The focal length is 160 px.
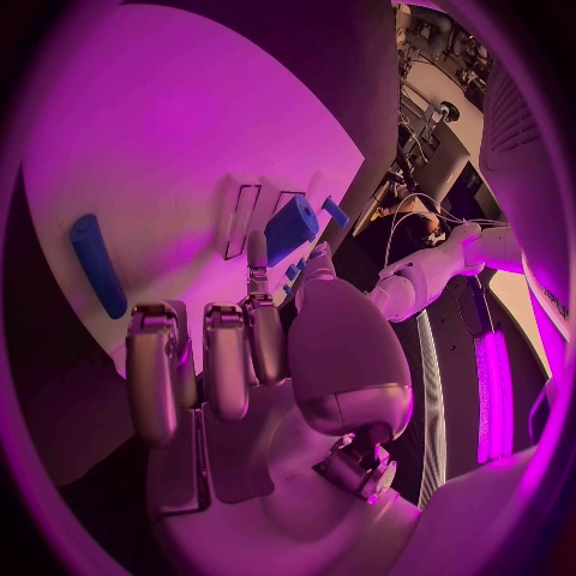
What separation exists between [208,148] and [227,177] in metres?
0.023

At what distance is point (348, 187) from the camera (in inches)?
11.32

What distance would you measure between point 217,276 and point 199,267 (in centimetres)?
3.0

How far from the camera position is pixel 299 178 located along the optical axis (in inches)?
5.78

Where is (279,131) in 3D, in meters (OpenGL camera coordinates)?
(-0.003, 0.088, -0.093)

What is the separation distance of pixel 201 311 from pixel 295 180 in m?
0.148

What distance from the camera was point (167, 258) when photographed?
0.299 ft

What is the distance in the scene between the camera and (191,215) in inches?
3.45

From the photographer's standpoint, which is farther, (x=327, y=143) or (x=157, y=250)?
(x=327, y=143)

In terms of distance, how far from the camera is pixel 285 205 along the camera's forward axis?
0.123 metres

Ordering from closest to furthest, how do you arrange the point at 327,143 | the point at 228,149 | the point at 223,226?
1. the point at 228,149
2. the point at 223,226
3. the point at 327,143

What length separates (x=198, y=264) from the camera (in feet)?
0.394

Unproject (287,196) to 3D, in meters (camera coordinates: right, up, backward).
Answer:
(0.003, 0.057, -0.119)

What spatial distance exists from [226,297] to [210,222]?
3.87 inches

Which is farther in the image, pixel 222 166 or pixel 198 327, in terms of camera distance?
pixel 198 327

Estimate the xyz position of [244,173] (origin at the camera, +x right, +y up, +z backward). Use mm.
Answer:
(-27, 62, -98)

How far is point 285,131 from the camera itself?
0.097 meters

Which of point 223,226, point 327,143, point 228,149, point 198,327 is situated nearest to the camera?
point 228,149

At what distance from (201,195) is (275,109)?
64mm

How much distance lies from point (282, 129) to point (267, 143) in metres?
0.015

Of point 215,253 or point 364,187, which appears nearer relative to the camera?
point 215,253

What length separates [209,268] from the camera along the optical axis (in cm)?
13.3

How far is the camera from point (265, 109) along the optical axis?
7.5cm
